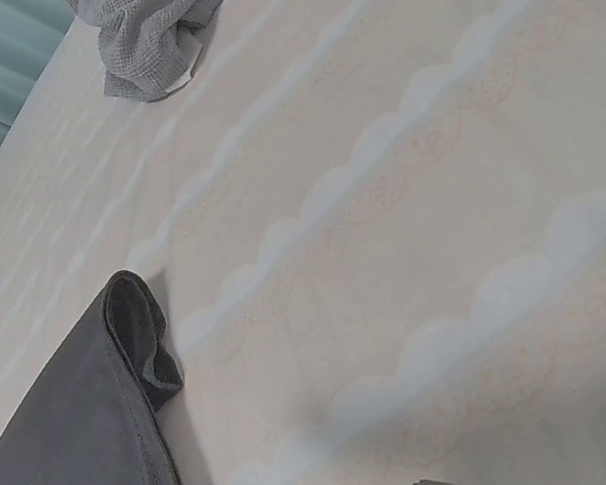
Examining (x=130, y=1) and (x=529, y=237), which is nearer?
(x=529, y=237)

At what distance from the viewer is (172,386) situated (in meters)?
0.170

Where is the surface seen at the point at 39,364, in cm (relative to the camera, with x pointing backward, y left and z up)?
(-28.6, 22.2, -10.1)

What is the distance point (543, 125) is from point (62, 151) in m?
0.515

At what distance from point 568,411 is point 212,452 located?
12.9cm

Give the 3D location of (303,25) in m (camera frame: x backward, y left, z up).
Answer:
(-0.218, -0.004, 0.121)

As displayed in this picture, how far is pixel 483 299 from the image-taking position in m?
0.115

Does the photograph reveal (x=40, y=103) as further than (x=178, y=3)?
Yes

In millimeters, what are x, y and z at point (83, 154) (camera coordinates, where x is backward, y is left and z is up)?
(-390, 230, 100)

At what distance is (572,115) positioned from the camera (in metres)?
0.116

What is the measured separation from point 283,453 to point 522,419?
7.9 centimetres

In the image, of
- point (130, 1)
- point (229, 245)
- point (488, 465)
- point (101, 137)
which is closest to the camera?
point (488, 465)

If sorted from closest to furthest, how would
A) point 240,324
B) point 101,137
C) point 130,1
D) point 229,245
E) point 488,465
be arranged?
1. point 488,465
2. point 240,324
3. point 229,245
4. point 130,1
5. point 101,137

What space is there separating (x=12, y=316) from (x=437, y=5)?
479mm

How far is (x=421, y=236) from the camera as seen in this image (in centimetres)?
13.4

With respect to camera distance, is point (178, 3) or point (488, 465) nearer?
point (488, 465)

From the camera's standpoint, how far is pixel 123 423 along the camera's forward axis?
0.165m

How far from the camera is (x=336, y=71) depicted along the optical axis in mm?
188

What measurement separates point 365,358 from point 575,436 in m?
0.065

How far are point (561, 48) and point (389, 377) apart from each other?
0.124 meters

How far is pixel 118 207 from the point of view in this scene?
0.921 ft

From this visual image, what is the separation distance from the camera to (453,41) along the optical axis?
15.3 cm

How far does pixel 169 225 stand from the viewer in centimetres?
22.7
